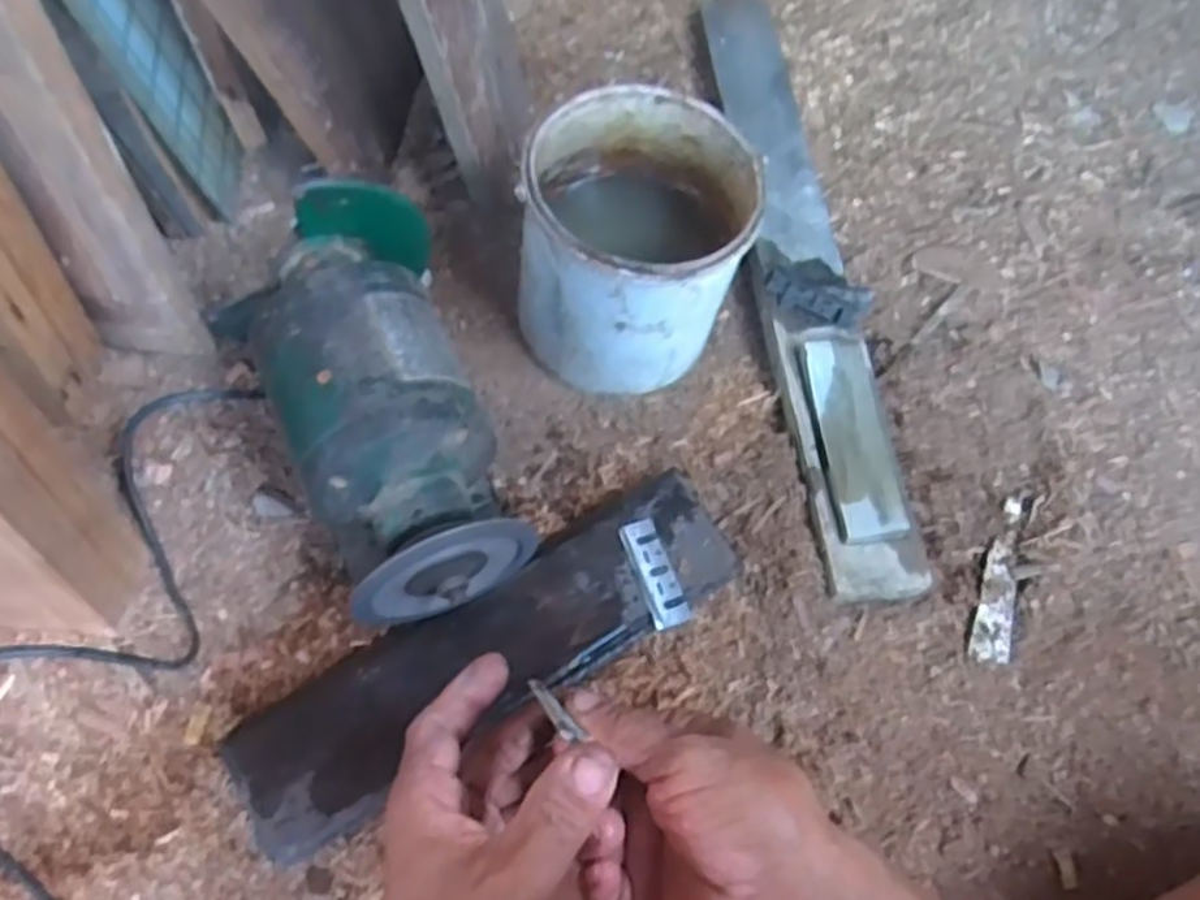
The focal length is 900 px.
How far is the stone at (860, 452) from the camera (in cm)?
74.0
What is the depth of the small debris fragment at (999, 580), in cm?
72.9
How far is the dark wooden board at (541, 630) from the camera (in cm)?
65.8
